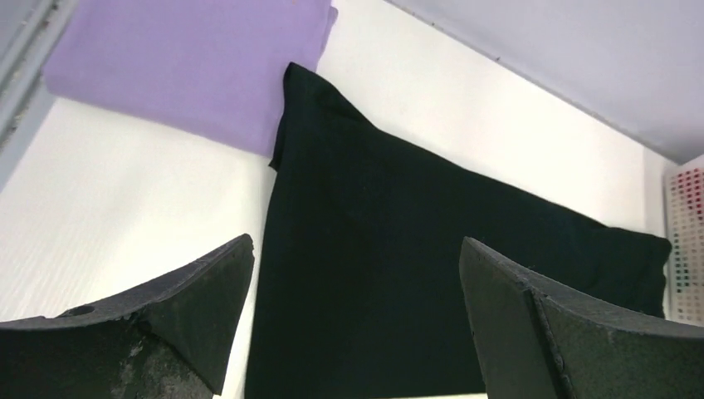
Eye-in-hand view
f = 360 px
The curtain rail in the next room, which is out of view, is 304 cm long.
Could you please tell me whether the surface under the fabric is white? Yes, the surface under the fabric is white.
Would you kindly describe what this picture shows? A dark cloth lies spread on a white surface beside a flat purple item, with two dark gripper fingers in the foreground and part of a perforated, light-coloured object at the right edge.
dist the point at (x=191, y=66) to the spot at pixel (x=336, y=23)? approximately 8 inches
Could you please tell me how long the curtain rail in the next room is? The curtain rail in the next room is 304 cm long.
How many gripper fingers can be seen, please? There are two gripper fingers in view.
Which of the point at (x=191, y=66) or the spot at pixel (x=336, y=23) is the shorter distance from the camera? the point at (x=191, y=66)
